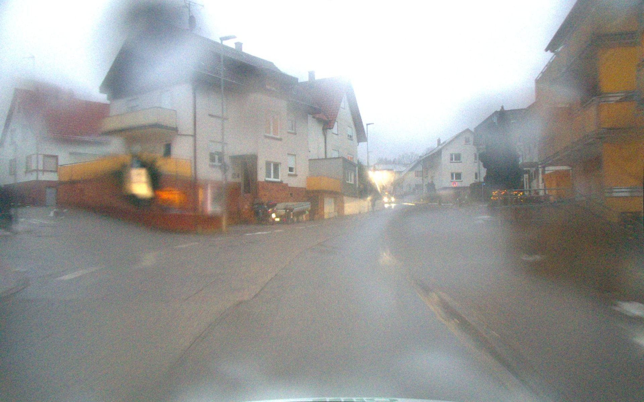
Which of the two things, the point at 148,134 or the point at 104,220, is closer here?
the point at 104,220

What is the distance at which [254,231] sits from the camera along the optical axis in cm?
2258

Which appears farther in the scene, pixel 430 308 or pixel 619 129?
pixel 619 129

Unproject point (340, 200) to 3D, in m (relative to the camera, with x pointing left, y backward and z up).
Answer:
(-1.06, -41.97, -0.20)

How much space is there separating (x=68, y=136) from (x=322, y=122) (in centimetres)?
2273

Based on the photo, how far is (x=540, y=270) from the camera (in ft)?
31.9

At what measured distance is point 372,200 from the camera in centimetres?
4798

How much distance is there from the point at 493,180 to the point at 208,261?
115ft

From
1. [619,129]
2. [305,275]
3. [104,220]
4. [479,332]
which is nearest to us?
[479,332]

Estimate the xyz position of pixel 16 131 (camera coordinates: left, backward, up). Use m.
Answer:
(27.89, -48.63, 5.70)

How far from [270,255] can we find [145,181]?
1162 cm

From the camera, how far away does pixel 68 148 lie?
48175mm

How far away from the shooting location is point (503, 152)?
1691 inches

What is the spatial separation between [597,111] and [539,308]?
12.1m

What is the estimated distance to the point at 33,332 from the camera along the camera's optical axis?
6224 mm

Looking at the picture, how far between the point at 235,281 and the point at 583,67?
1601cm

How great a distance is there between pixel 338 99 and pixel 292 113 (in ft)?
48.8

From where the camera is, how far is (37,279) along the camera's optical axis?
389 inches

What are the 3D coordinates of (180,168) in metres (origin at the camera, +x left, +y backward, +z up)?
(8.04, -29.68, 1.51)

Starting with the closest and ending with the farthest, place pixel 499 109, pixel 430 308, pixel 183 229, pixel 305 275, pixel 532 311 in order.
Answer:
pixel 532 311 < pixel 430 308 < pixel 305 275 < pixel 183 229 < pixel 499 109

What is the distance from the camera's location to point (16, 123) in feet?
162

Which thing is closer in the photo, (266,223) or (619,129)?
(619,129)

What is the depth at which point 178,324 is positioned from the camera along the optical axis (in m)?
6.73
